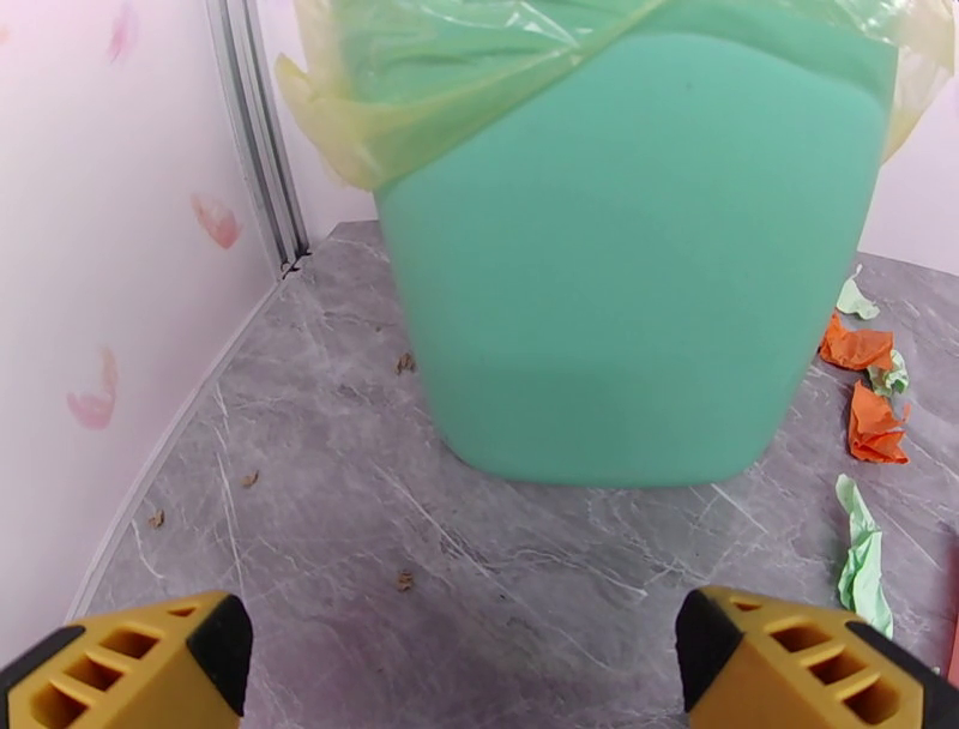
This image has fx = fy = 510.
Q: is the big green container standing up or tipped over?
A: it's standing upright.
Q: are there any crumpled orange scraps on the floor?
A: yes, on the right side
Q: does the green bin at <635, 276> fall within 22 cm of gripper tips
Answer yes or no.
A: Yes
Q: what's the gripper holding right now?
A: it isn't holding anything.
